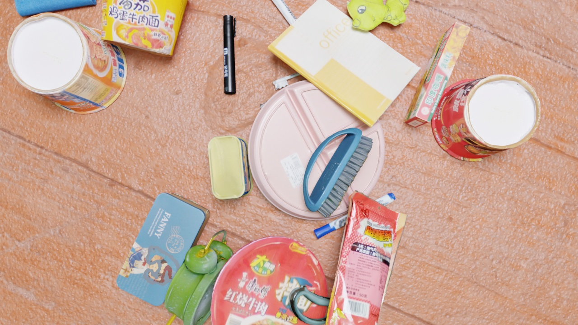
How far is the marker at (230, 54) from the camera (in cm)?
69.8
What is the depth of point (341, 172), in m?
0.596
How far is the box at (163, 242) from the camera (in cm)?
67.5
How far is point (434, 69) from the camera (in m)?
0.645
